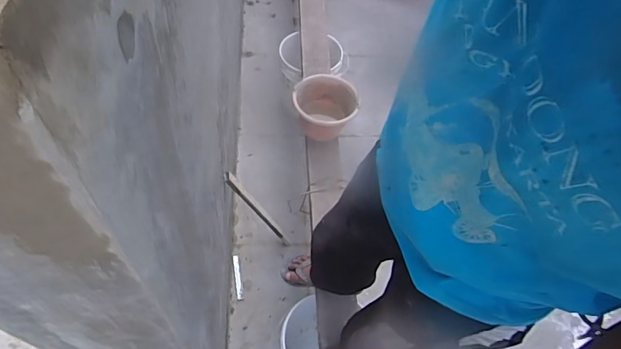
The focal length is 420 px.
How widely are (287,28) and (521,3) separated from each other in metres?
2.22

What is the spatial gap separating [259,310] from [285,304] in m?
0.10

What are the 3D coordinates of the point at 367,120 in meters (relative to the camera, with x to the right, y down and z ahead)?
(0.260, -0.247, 1.992)

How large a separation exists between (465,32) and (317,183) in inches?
47.42

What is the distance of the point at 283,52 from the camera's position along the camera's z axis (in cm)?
184.0

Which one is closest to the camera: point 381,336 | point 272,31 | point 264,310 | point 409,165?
point 409,165

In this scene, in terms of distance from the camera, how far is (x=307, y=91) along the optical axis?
59.75 inches

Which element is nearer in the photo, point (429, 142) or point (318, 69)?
point (429, 142)

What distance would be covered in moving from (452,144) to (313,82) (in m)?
1.21

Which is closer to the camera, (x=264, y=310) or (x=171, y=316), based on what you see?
(x=171, y=316)

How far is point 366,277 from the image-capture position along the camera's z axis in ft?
3.62

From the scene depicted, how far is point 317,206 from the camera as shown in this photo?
142.9 cm

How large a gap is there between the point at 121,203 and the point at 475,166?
0.26 m

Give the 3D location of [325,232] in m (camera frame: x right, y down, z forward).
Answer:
(0.029, 0.120, 0.879)

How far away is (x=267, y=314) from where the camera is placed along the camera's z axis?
1.54 metres

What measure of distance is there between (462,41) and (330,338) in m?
1.08

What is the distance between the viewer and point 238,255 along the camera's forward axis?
1.65 meters

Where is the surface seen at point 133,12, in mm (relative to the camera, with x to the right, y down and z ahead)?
(-131, -120, 306)

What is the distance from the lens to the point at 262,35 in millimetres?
2277

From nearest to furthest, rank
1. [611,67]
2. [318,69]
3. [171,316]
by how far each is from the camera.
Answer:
[611,67], [171,316], [318,69]

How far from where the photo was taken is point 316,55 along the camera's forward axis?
1805mm

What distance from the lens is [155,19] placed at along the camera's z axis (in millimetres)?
392

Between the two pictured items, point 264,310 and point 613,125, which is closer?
point 613,125
